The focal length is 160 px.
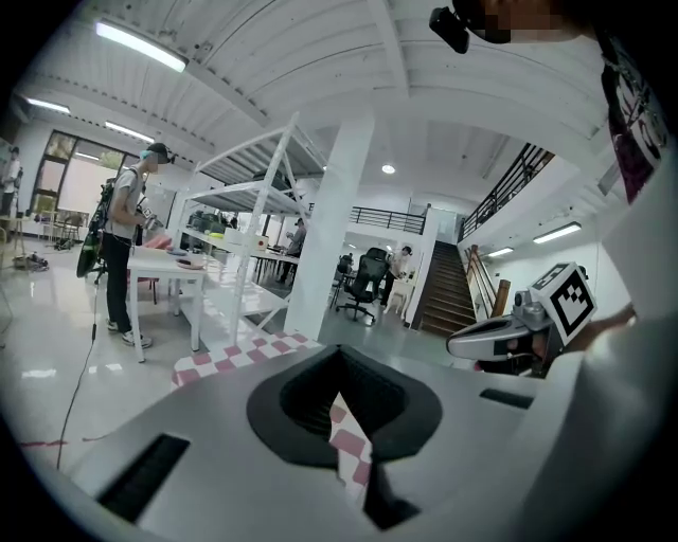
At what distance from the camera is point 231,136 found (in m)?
2.12

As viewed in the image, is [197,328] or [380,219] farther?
[380,219]

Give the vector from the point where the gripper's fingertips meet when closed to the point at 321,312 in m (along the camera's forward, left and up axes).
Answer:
(1.233, 0.133, -0.334)

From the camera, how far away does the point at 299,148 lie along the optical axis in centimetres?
104.1

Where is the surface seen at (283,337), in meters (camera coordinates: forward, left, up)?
(0.761, 0.270, -0.356)

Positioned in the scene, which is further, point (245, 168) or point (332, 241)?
point (245, 168)

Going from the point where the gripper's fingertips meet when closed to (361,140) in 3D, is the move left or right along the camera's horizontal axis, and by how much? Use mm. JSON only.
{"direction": "right", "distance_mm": 223}

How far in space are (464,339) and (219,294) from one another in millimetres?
1435

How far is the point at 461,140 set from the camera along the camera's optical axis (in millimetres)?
2700

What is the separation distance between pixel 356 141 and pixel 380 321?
8.423 feet

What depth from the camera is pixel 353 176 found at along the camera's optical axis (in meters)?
1.23

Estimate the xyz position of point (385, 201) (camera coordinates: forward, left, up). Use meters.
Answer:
(6.368, -2.088, 2.836)

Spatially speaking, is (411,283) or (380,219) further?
(380,219)

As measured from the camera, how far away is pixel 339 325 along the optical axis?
6.914 ft

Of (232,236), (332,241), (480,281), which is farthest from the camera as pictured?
(480,281)

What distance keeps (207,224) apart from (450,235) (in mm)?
7310

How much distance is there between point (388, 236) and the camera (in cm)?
624.4

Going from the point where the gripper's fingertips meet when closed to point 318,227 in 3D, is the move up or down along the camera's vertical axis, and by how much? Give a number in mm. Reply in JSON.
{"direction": "up", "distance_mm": 362}

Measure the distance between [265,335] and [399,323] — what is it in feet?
7.47

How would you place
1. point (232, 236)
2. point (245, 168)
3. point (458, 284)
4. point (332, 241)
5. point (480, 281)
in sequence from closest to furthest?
point (232, 236)
point (332, 241)
point (245, 168)
point (480, 281)
point (458, 284)

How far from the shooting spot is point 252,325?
1.60 m

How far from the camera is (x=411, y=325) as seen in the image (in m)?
2.53

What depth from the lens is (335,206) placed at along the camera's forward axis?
1143mm

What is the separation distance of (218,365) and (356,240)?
21.340 ft

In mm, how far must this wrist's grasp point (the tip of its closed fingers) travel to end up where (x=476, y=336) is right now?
173

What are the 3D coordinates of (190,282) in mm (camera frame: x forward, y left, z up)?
(2000, 2299, -224)

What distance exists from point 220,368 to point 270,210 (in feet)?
5.01
